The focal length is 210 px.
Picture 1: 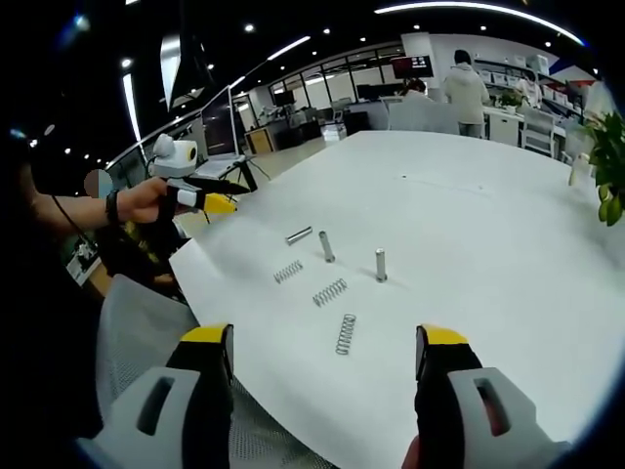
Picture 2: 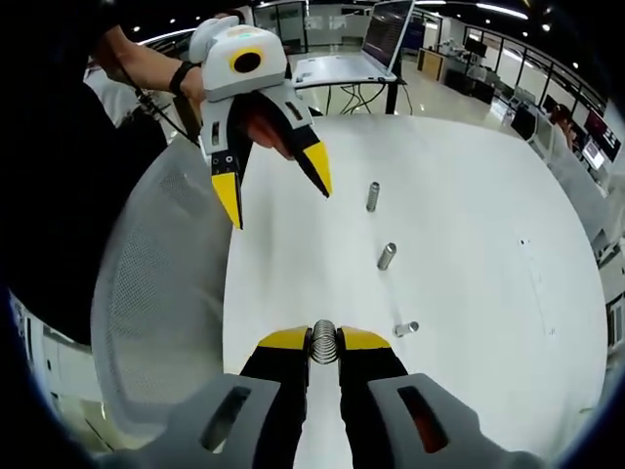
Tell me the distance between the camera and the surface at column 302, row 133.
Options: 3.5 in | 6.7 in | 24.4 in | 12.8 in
6.7 in
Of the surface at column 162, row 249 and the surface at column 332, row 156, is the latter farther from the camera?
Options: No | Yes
Yes
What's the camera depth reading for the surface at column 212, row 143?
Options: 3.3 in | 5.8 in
5.8 in
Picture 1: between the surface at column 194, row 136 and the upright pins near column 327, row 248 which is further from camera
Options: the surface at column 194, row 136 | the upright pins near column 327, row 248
the surface at column 194, row 136
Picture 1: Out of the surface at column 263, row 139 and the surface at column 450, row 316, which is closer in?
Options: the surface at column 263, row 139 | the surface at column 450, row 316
the surface at column 450, row 316
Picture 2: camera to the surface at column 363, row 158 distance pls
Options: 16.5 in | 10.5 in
16.5 in
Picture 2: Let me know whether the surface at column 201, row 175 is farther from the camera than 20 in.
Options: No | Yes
No
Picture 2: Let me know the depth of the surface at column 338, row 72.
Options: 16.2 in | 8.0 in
16.2 in
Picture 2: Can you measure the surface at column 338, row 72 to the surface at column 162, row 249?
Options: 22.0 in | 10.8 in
22.0 in
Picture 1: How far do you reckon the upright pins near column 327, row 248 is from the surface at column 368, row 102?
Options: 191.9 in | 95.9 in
191.9 in
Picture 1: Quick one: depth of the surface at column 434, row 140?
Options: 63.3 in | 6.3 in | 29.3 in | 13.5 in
29.3 in
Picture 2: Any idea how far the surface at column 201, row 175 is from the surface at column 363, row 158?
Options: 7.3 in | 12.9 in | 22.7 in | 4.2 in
12.9 in
